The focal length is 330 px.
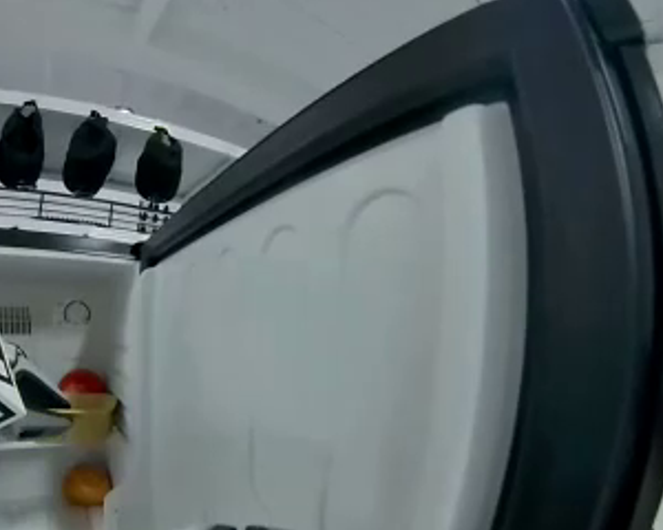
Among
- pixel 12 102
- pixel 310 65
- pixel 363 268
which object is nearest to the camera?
pixel 363 268

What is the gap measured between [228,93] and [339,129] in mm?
2216

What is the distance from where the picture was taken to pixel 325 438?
130mm

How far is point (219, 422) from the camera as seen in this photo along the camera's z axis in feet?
0.637

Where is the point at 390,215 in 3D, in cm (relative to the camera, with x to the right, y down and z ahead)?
(2.2, -1.9, 13.2)

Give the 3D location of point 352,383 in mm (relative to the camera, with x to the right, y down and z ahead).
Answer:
(10, 46, 128)

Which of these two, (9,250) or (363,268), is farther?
(9,250)

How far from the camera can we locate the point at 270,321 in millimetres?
174

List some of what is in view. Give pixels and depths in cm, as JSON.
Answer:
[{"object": "orange fruit", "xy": [82, 484], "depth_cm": 36.6}]

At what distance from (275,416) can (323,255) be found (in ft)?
0.275

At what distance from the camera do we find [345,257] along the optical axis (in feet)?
0.471

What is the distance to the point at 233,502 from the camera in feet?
0.548

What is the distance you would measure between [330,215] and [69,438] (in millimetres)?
409

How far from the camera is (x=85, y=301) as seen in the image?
1.552 ft

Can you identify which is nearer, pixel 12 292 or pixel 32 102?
pixel 12 292

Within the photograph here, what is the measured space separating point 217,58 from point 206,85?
19.8 centimetres

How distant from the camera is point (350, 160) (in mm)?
150

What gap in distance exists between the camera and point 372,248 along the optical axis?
135 millimetres
